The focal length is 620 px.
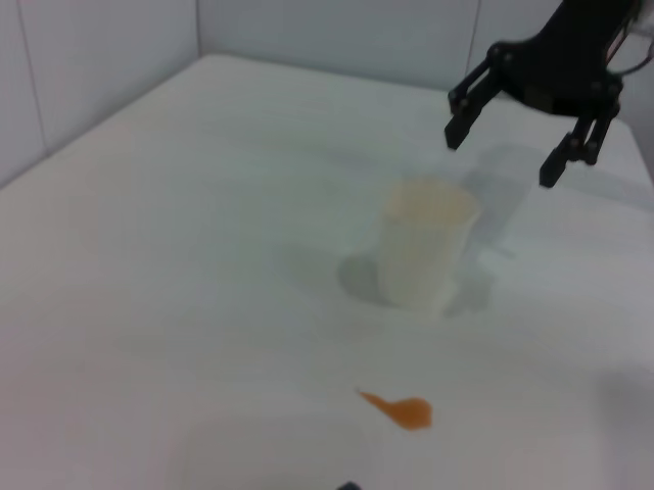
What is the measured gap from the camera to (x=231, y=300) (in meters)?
0.446

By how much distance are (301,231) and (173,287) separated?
12.9cm

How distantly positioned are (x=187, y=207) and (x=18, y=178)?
6.11 inches

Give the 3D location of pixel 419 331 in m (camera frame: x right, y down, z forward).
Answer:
(0.070, 0.059, 0.438)

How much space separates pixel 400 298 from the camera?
0.455m

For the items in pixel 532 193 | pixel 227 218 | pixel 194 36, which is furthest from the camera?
pixel 194 36

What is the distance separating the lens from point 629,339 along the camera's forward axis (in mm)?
453

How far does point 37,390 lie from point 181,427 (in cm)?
8.8

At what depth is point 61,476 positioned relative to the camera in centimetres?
31.9

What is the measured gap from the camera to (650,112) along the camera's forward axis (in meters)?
0.804

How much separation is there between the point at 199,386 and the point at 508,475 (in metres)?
0.183

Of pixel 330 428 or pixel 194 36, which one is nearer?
pixel 330 428

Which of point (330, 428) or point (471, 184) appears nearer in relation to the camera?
point (330, 428)

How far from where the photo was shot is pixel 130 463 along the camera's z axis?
0.328 meters

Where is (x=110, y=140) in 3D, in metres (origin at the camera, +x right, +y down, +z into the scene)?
(-0.214, -0.110, 0.642)

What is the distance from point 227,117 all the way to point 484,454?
49.7cm

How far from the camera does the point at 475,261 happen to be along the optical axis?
51.8 cm

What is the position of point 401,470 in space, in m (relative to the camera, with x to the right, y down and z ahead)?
(0.044, 0.121, 0.340)

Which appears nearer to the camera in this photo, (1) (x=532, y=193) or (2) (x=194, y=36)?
(1) (x=532, y=193)

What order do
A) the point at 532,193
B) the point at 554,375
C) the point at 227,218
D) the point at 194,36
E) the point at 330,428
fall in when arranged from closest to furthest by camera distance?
1. the point at 330,428
2. the point at 554,375
3. the point at 227,218
4. the point at 532,193
5. the point at 194,36

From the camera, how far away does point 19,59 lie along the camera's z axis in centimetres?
54.1

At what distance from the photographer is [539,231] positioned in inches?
22.41

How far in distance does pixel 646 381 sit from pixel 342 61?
0.610 meters
